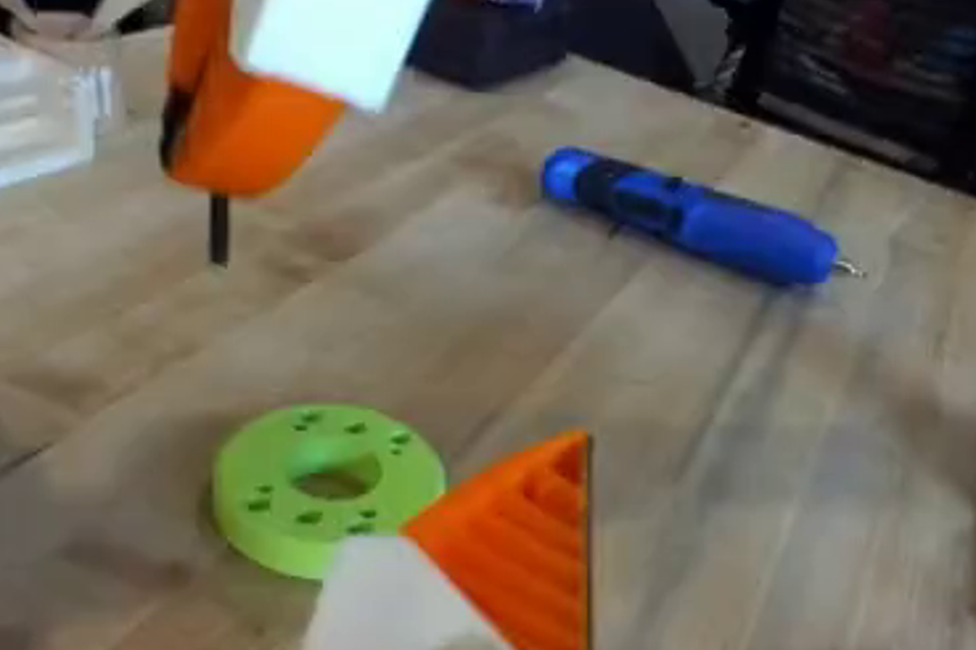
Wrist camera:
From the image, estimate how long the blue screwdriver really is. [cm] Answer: 24.6
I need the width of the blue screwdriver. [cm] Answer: 4.3
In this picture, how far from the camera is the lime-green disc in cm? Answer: 40.1
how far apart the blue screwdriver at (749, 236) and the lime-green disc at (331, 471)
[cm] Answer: 35.5
